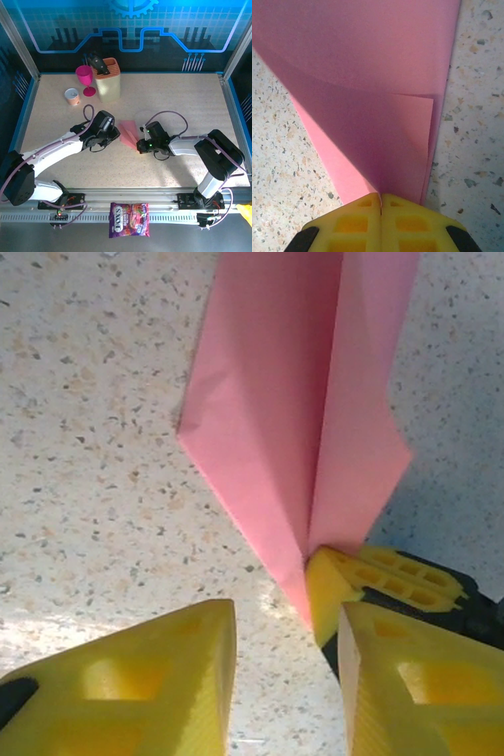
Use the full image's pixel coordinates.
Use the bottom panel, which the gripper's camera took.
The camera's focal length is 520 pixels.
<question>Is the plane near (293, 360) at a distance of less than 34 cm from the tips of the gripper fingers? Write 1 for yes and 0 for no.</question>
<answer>1</answer>
